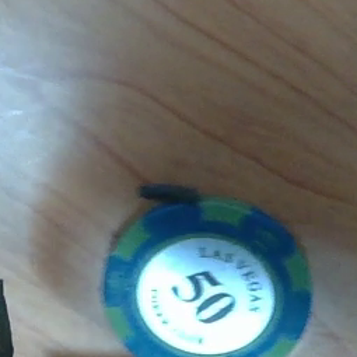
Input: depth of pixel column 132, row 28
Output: 3.6 in
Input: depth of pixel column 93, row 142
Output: 3.9 in
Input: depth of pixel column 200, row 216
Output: 4.0 in
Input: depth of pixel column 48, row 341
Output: 4.7 in
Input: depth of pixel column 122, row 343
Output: 4.6 in
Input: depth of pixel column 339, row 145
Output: 3.8 in
